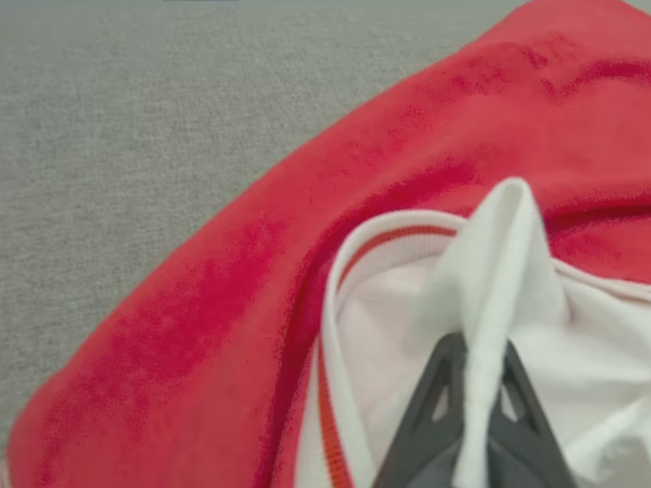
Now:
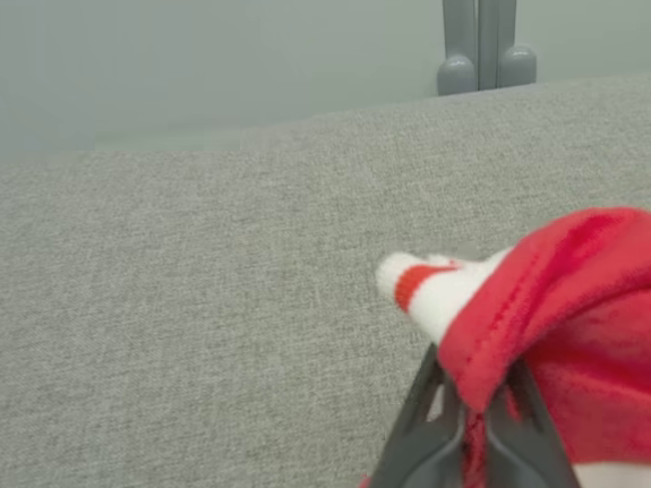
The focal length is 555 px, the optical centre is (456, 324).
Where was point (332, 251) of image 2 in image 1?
out of view
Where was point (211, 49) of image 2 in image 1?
out of view
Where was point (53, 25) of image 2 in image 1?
out of view
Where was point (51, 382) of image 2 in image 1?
out of view
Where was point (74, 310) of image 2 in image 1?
out of view
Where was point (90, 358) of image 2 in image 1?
out of view
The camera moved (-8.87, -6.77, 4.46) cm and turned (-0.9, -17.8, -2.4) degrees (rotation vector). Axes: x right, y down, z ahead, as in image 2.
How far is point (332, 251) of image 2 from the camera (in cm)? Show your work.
Match in image 1: out of view, so can't triangulate
Depth by eye ≈ 19.2 cm
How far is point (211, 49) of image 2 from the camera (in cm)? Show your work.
Match in image 1: out of view, so can't triangulate
Depth by eye ≈ 50.1 cm
